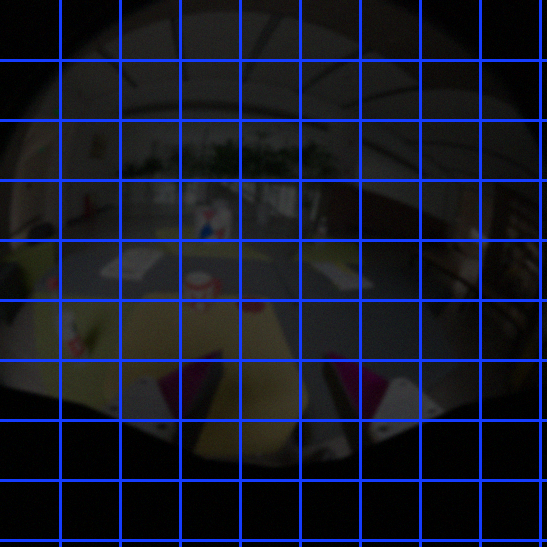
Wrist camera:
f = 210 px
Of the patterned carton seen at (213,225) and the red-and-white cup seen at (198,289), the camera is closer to the red-and-white cup.
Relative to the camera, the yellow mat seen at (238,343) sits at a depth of 50 centimetres.
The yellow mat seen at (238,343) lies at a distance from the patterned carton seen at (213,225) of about 98 centimetres.
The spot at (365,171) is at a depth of 1047 centimetres.
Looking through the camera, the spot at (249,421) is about 35 centimetres away.
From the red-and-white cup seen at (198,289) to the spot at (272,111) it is 647 centimetres.
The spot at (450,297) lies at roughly 117 centimetres from the camera.
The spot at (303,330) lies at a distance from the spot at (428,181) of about 1070 centimetres.
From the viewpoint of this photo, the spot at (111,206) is 509 centimetres away.
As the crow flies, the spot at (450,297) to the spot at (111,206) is 800 centimetres.
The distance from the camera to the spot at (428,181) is 727 centimetres.
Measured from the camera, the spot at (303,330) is 65 centimetres away.
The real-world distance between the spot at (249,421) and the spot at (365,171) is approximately 1292 centimetres.
